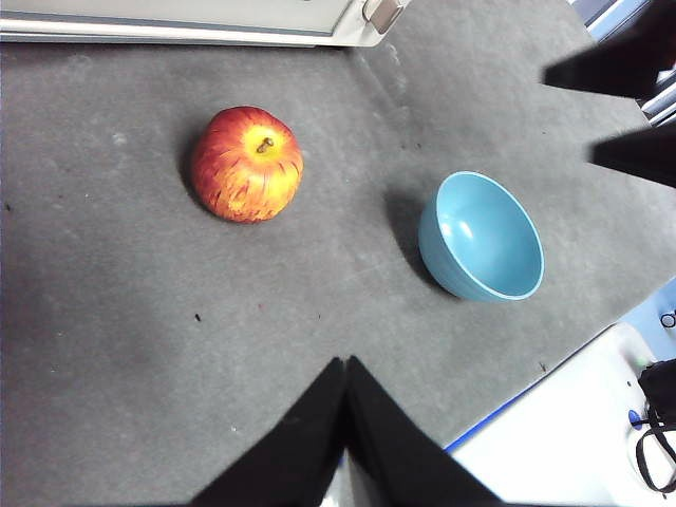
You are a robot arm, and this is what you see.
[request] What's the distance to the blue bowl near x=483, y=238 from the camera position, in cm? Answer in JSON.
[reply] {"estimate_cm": 47.4}
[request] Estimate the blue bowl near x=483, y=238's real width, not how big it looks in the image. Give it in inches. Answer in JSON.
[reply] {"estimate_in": 4.6}
